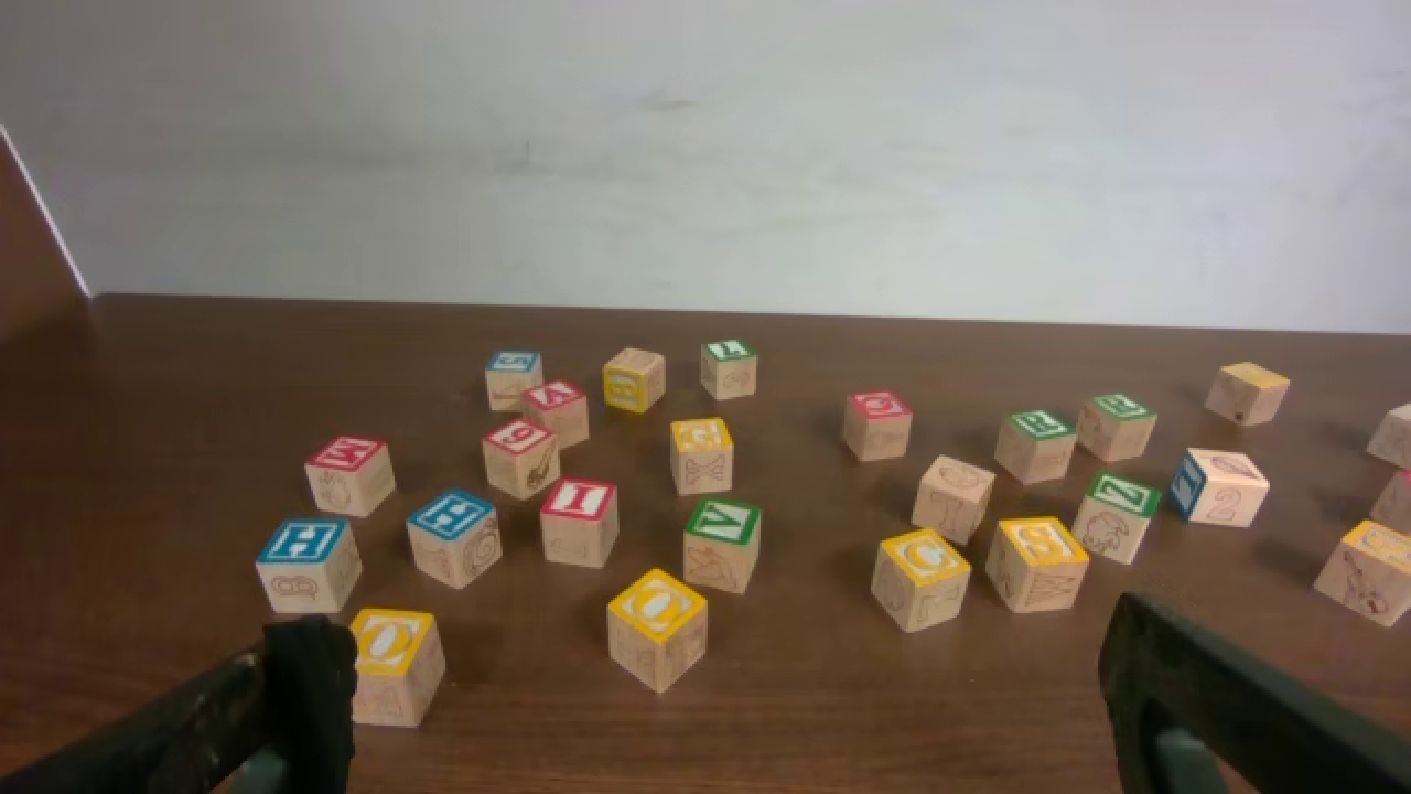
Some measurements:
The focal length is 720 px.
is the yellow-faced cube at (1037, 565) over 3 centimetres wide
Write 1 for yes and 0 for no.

1

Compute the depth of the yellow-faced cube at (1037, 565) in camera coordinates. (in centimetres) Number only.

32.0

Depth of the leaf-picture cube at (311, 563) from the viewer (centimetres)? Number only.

30.8

